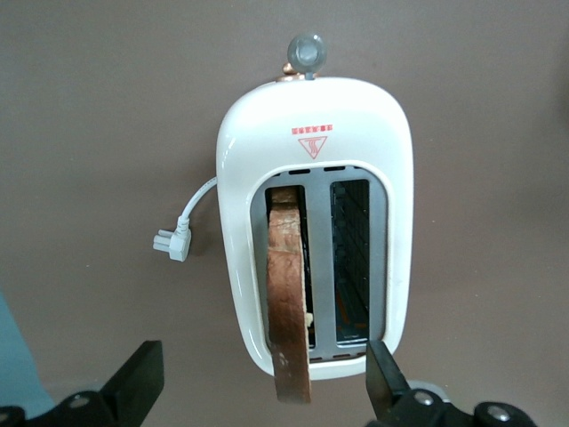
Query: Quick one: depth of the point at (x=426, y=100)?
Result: 0.357 meters
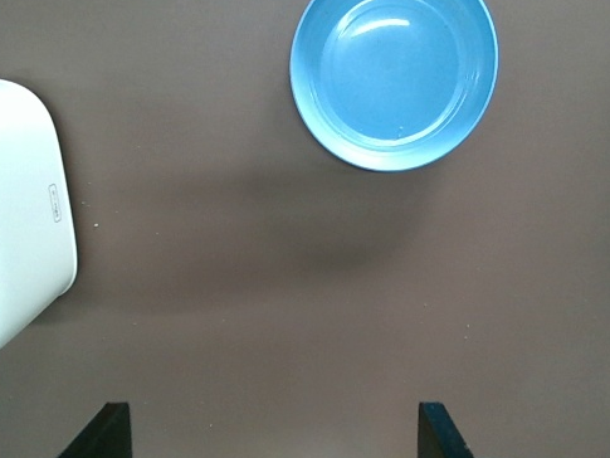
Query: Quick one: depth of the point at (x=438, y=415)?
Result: 0.137 meters
